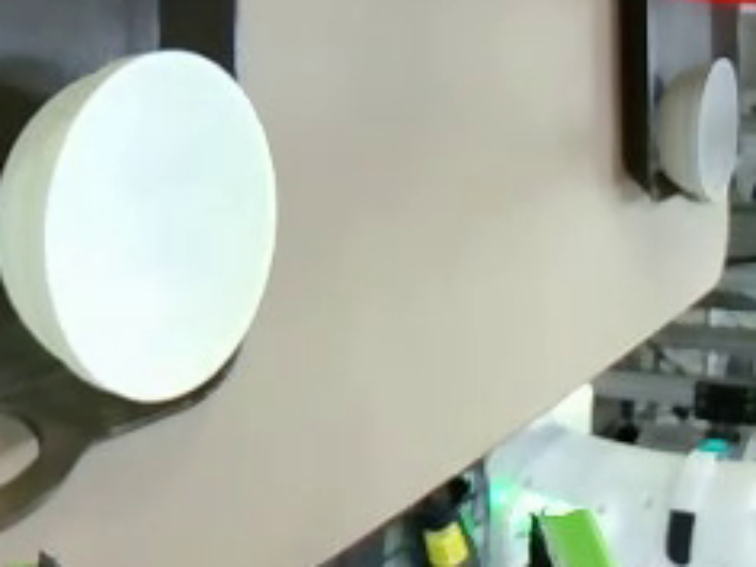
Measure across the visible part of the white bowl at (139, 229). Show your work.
Actual span ≈ 11.2 cm
Edge pixels: (136, 56), (136, 402)
Span in pixels = 402 − 56 = 346 px
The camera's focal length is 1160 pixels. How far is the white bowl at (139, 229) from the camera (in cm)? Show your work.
Distance = focal length × actual span ÷ span in pixels = 1160 × 11.2 ÷ 346 = 37.5 cm
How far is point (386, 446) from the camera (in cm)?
62.4
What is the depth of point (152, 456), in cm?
48.1
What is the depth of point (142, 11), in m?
0.479
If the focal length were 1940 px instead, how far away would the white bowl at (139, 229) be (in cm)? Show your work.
Distance = focal length × actual span ÷ span in pixels = 1940 × 11.2 ÷ 346 = 62.8 cm
